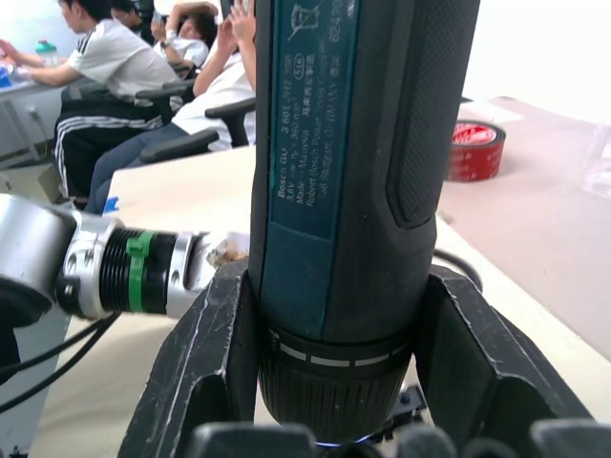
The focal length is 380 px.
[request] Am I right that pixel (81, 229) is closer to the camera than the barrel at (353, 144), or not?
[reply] no
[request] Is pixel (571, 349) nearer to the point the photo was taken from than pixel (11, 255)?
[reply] no
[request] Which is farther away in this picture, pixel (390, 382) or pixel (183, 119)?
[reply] I'd go with pixel (183, 119).
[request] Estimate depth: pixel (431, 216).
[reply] Somewhere near 6.8 cm.
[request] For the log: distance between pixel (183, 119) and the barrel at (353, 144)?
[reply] Looks like 141.1 cm.
